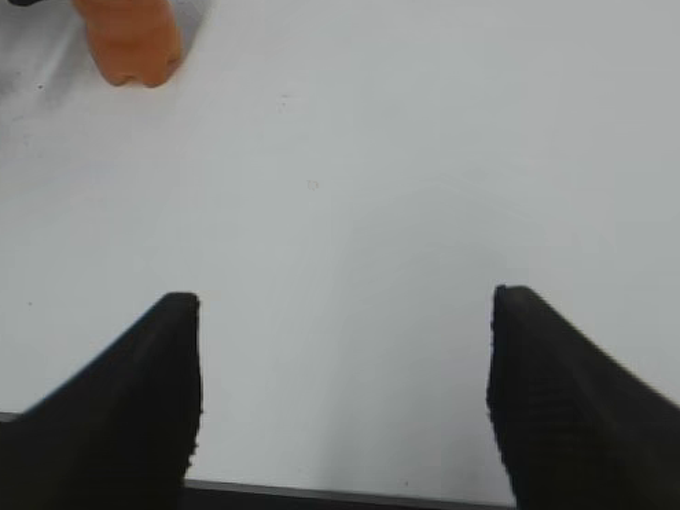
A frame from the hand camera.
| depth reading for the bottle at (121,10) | 17 inches |
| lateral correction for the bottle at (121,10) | left |
